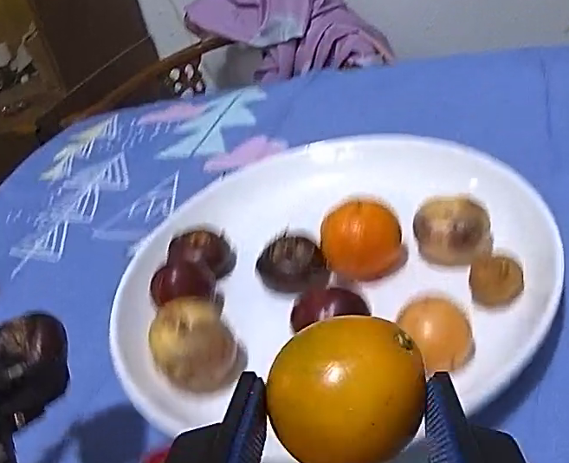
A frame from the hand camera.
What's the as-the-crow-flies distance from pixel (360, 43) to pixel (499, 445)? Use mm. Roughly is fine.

Approx. 922 mm

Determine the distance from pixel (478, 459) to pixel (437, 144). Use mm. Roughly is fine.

Approx. 298 mm

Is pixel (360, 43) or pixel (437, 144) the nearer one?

Pixel (437, 144)

